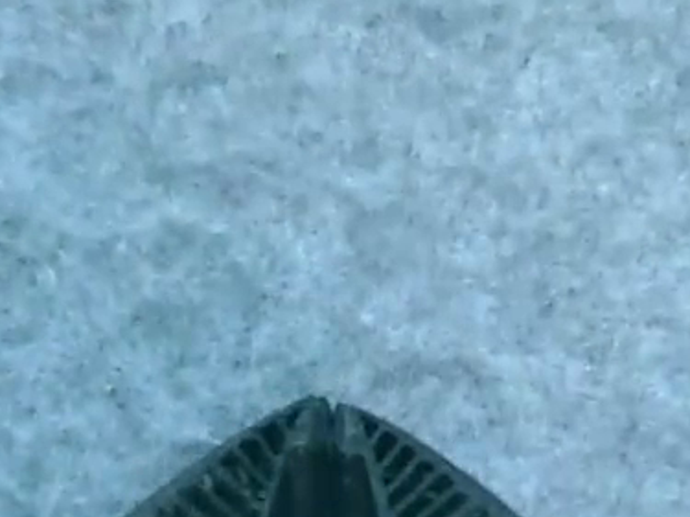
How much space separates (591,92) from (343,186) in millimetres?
49

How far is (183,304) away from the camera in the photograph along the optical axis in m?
0.148

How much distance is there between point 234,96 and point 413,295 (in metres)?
0.049

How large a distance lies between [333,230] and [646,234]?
0.186 feet

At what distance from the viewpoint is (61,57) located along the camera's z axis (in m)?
0.156

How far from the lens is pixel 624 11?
0.508 feet

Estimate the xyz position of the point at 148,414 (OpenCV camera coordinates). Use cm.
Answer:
(-3.4, 2.7, 14.4)

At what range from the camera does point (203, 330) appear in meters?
0.147

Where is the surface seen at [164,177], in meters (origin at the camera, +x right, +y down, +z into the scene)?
(-0.032, -0.015, 0.152)

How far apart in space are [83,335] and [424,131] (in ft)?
0.231

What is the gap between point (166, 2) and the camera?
0.517 ft

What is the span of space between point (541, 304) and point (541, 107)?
1.44 inches

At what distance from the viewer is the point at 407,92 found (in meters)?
0.153

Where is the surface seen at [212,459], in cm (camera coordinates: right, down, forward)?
(-1.7, 2.7, 11.1)

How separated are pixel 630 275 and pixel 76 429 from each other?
0.100m

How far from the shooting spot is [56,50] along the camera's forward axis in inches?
6.16

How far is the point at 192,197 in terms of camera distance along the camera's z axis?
0.151m

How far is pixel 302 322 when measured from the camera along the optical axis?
0.481ft
